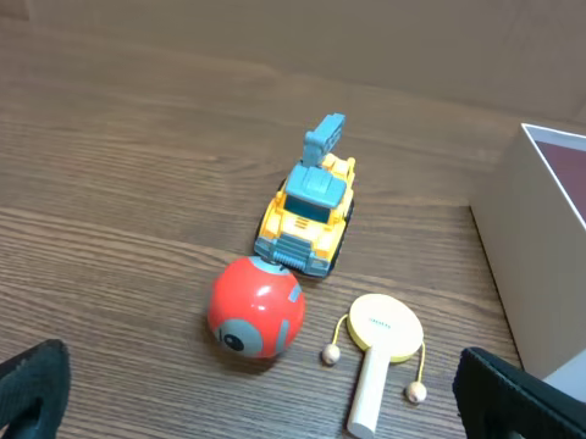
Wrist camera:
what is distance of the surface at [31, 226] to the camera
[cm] About 28.6 cm.
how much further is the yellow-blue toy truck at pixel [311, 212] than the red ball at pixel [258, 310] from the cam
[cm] About 6.5 cm.
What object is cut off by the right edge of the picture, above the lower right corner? A white box
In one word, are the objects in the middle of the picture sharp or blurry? Sharp
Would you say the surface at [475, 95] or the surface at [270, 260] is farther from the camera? The surface at [475, 95].
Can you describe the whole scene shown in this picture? A yellow and blue toy truck, a red ball with an eye-like design, and a small rattle drum with two beads on strings rest on a brown wood-grain surface. Part of a white box is visible at the right edge. Dark gripper fingers appear in the lower left and lower right corners.
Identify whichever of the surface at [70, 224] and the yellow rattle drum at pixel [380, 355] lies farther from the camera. The surface at [70, 224].
